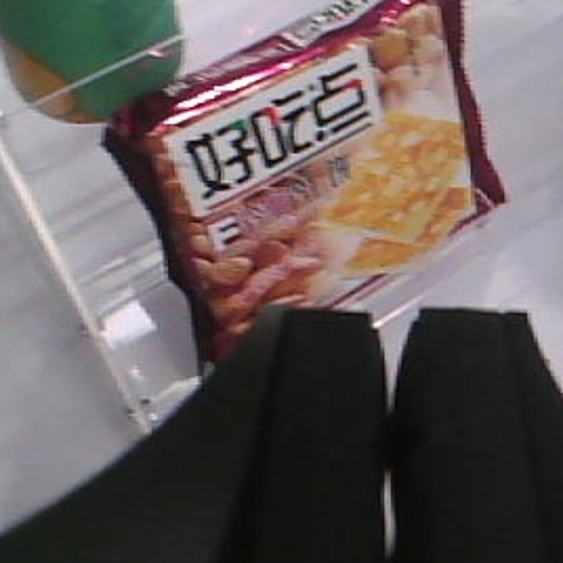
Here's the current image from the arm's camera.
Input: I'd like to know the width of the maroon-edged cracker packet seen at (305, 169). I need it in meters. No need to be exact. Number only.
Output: 0.14
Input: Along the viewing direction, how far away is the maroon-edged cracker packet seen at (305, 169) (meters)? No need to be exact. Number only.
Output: 0.38
